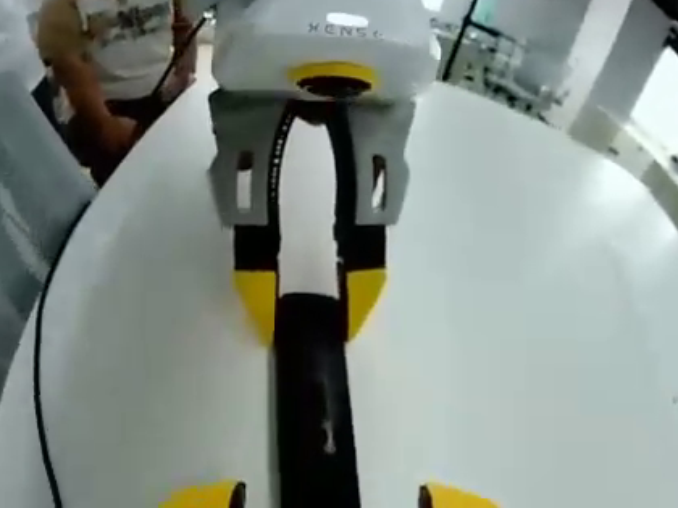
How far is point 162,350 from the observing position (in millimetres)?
174

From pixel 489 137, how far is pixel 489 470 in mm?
474

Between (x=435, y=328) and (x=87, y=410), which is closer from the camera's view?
(x=87, y=410)

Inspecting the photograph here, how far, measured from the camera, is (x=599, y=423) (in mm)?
189

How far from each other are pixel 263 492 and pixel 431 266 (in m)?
0.20

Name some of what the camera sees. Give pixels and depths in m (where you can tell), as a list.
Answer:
- cable (36, 389)
- remote (318, 439): 0.142 m
- person (125, 42)

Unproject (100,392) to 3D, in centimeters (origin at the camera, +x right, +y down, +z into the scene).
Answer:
(-13.6, 7.3, 14.8)

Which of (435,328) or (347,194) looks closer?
(347,194)

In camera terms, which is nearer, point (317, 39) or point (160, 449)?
point (317, 39)

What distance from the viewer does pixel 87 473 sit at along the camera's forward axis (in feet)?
0.38

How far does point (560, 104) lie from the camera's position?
7.526 ft

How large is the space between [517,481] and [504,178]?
351mm

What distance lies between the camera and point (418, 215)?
0.977ft

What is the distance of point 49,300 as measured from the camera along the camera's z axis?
0.18 m

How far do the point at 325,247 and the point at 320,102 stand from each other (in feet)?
0.40

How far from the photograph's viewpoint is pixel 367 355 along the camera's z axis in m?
0.20

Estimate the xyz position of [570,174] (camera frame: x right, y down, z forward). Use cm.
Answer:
(40.4, -15.9, 49.3)

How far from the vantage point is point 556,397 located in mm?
199
